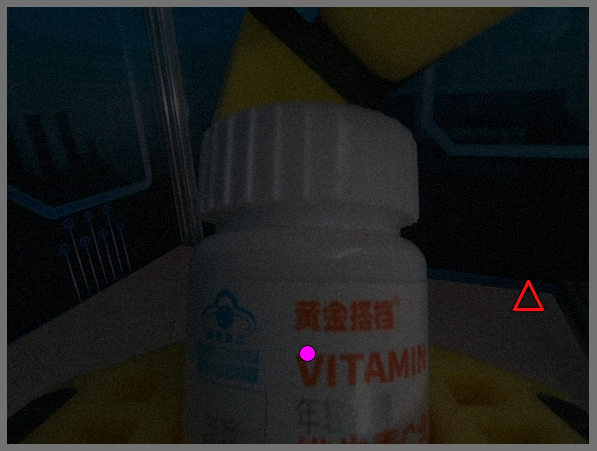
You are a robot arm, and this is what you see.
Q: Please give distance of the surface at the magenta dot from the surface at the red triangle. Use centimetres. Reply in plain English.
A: Around 60.4 cm, point to point.
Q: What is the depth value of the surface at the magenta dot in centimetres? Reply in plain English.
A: 4.4 cm or so.
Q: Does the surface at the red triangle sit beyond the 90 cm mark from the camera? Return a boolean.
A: False
